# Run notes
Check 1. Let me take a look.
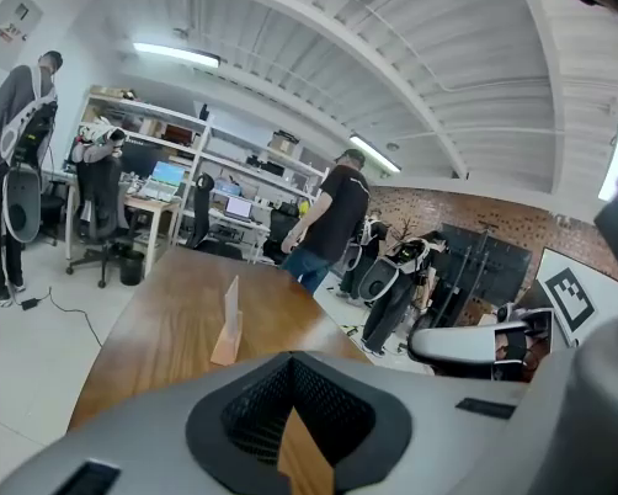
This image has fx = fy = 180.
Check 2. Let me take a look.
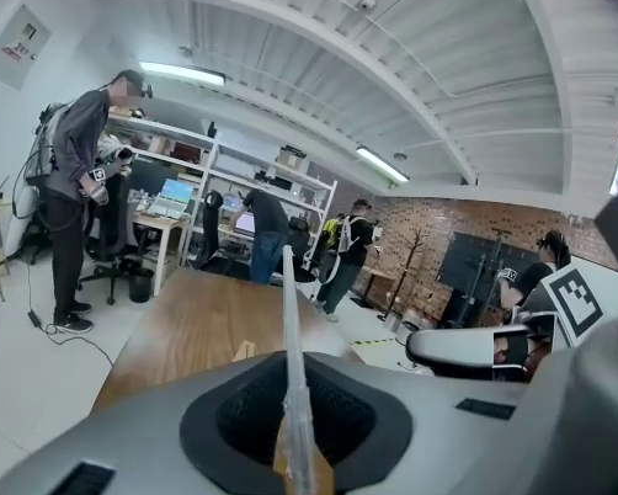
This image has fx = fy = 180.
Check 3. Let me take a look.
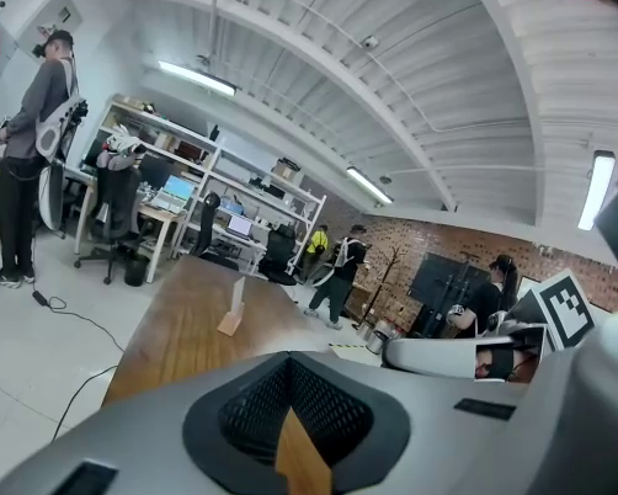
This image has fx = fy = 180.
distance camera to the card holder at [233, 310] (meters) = 0.45
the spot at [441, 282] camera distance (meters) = 2.25
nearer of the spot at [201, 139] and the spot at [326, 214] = spot at [201, 139]
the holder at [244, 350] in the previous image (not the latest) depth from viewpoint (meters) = 0.28
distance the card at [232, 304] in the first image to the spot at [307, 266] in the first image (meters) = 1.01
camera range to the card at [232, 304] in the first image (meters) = 0.30
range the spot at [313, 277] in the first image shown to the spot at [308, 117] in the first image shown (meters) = 2.89
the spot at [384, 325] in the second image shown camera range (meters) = 2.93
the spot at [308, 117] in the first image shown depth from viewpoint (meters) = 2.89
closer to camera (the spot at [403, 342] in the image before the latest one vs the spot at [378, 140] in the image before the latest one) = spot at [403, 342] in the image before the latest one
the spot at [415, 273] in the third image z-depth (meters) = 3.33
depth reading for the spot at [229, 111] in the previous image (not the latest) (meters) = 2.64
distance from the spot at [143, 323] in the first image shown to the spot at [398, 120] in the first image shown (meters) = 3.44
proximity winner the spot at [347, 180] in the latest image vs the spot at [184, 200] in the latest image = spot at [184, 200] in the latest image
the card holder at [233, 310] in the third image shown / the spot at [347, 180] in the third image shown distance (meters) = 4.34
